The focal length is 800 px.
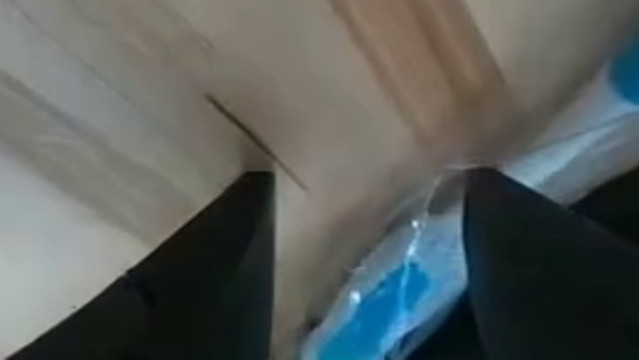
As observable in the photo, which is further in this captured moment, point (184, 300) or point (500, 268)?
point (500, 268)

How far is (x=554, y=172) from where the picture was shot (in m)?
0.13

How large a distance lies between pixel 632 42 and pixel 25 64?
0.08 metres

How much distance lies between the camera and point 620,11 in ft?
0.33

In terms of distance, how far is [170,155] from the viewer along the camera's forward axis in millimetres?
99

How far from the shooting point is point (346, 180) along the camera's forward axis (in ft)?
0.38

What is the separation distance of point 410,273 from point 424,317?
0.037ft

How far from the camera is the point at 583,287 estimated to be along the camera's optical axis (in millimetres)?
74

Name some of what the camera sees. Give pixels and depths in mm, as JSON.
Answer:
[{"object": "wrapped blue-and-white toothbrush", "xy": [390, 309], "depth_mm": 131}]

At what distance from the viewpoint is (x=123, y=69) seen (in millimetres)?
85

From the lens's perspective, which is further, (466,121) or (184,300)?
(466,121)

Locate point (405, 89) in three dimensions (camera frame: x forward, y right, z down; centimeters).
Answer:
(10.2, 1.1, -1.2)

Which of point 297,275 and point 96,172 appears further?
point 297,275

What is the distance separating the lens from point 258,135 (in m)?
0.10

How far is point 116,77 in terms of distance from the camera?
85 millimetres

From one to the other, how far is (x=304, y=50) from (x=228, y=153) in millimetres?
19

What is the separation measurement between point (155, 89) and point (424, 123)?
0.04m

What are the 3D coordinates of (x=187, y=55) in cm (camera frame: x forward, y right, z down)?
(8.6, -1.4, -1.4)
